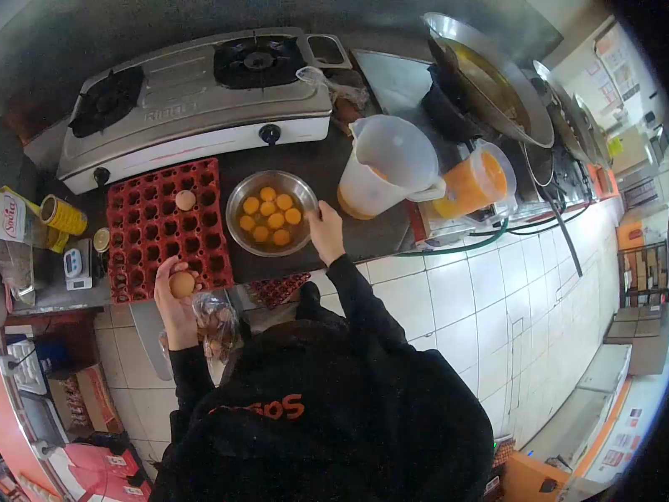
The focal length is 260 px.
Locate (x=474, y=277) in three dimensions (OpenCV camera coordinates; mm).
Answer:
(1027, 189, 1663)

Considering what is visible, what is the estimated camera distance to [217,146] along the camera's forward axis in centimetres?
46.1

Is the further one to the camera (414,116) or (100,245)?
(414,116)

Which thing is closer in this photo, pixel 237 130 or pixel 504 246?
pixel 237 130

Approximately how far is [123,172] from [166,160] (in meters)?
0.116

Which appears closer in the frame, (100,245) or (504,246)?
(100,245)

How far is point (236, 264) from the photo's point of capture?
1.268m

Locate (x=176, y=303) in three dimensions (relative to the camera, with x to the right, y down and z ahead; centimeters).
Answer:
(-23.9, 8.2, 33.6)

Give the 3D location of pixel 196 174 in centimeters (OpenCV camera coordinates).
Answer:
(-28.6, -16.3, 46.8)

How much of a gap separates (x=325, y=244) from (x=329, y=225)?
0.113ft

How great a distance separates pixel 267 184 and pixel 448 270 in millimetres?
1457

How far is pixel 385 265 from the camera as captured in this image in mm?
1504

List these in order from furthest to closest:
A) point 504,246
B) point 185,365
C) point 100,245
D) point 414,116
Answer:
point 504,246
point 414,116
point 100,245
point 185,365

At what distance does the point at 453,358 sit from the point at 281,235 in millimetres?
1572

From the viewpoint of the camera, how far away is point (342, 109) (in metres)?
0.604

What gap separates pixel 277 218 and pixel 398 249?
292 millimetres

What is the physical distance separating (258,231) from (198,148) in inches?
8.71

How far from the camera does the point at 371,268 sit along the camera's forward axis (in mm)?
1496

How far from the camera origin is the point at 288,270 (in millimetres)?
1343

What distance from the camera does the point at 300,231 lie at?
20.60 inches

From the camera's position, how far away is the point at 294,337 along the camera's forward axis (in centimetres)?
45.5

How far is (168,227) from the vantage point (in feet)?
1.484

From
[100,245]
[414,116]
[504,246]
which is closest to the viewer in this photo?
[100,245]
